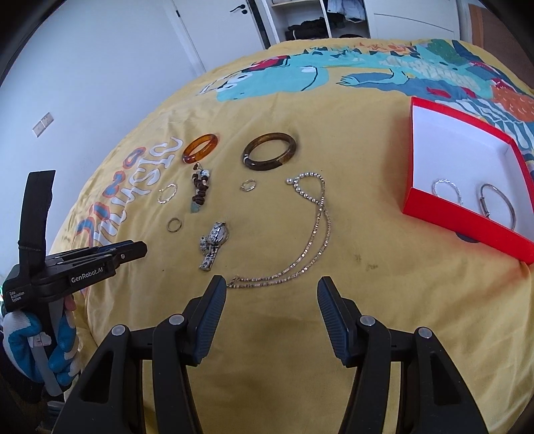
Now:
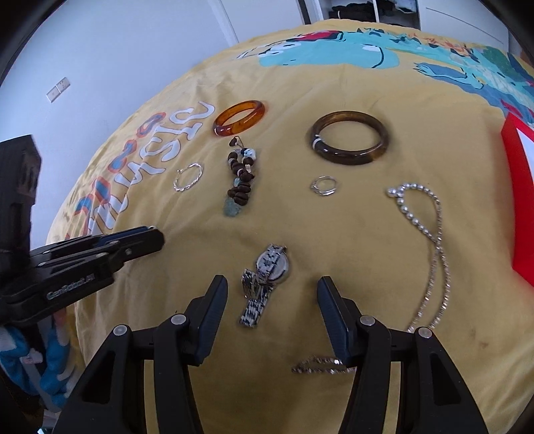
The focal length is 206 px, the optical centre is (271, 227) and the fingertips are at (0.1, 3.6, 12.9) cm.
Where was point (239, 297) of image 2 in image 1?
[199, 255]
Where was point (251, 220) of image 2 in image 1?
[205, 212]
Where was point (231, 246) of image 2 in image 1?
[195, 228]
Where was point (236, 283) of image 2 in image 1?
[197, 248]
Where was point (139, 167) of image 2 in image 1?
[131, 191]
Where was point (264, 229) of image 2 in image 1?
[213, 216]
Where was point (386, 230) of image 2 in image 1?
[285, 204]
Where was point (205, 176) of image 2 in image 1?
[178, 191]
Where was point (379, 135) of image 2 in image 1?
[289, 146]
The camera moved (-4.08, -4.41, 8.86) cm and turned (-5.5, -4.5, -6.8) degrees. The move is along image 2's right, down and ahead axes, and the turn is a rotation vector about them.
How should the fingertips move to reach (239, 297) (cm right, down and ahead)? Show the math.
Same point in image 1: (199, 255)
Lens distortion: small
With the camera's turn undone = (199, 255) rotated by (5.5, 4.5, 6.8) degrees = (216, 227)
Parallax in y = 227 − 297 = -70 px
Pixels from centre = 227 − 227 = 0 px
Depth = (focal length × move down − pixels from centre × move ahead) ÷ parallax = (206 × (-4.41) − 0 × 8.86) ÷ (-70) = (-908.46 − 0) ÷ (-70) = -908.46 ÷ (-70) = 13.0 cm
Right of the camera ≈ -2.1 cm
Down from the camera ≈ 4.6 cm
Offset = (right, down, depth) − fingertips = (-2.1, 4.6, 13.0) − (0.1, 3.6, 12.9) = (-2.2, 1.0, 0.1) cm
Between the fingers? maybe
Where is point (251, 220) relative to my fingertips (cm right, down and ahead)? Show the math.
Same point in image 1: (205, 212)
Lens distortion: small
With the camera's turn undone = (205, 212) rotated by (5.5, 4.5, 6.8) degrees = (225, 186)
Parallax in y = 186 − 220 = -34 px
Pixels from centre = 186 − 227 = -41 px
Depth = (focal length × move down − pixels from centre × move ahead) ÷ parallax = (206 × (-4.41) − (-41) × 8.86) ÷ (-34) = (-908.46 − (-363.26)) ÷ (-34) = -545.2 ÷ (-34) = 16.0 cm
Right of the camera = (x − centre x) × depth ÷ focal length = (251 − 271) × 16.0 ÷ 206 = -1.6 cm
Down from the camera = (y − centre y) × depth ÷ focal length = (220 − 227) × 16.0 ÷ 206 = -0.5 cm
Offset = (right, down, depth) − fingertips = (-1.6, -0.5, 16.0) − (0.1, 3.6, 12.9) = (-1.7, -4.1, 3.1) cm
Between the fingers? no
